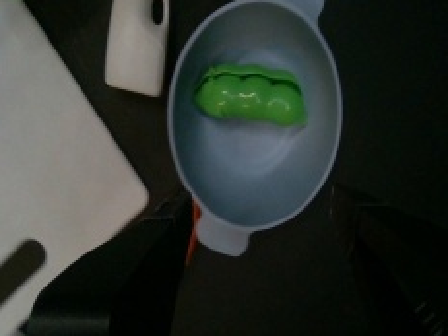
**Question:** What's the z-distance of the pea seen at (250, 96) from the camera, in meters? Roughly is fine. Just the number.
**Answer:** 0.23

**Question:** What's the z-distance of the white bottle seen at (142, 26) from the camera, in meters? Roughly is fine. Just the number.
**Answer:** 0.22

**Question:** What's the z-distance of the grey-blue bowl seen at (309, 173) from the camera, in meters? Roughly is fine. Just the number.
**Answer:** 0.25

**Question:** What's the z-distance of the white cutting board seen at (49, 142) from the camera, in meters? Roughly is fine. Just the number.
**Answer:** 0.25

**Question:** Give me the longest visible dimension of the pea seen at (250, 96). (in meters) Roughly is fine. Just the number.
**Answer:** 0.08

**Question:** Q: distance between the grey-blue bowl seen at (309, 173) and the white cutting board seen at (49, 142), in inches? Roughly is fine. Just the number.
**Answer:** 8

